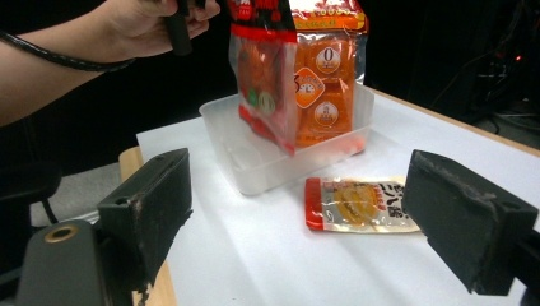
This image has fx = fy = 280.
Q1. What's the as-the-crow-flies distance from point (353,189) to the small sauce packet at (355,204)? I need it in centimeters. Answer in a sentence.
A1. The segment joining point (353,189) and the small sauce packet at (355,204) has a length of 2.7 cm.

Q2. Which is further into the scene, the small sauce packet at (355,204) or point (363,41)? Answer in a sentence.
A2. In terms of distance to the camera, between the small sauce packet at (355,204) and point (363,41) the larger belongs to point (363,41).

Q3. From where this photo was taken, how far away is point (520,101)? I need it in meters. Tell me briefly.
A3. Measured from the camera, point (520,101) is 1.762 m away.

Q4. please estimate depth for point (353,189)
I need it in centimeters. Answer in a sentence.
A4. From where the picture was taken, point (353,189) is about 34.1 cm away.

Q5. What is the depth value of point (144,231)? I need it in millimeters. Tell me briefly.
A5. Point (144,231) lies at roughly 65 mm from the camera.

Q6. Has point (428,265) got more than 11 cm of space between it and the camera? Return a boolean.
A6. true

